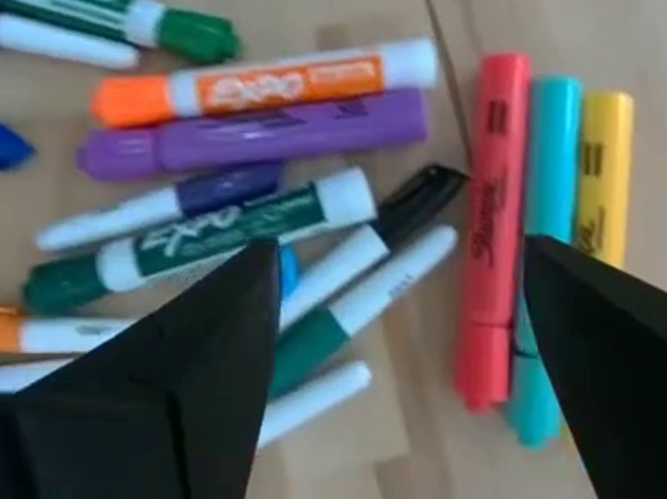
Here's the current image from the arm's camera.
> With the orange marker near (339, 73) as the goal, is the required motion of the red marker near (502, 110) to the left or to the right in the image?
Left
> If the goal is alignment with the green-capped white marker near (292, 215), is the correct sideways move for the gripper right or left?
Left
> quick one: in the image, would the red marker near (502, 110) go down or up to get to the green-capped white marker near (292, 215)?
Down
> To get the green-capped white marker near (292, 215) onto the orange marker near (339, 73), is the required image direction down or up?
Up
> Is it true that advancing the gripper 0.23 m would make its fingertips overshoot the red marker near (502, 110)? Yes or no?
Yes
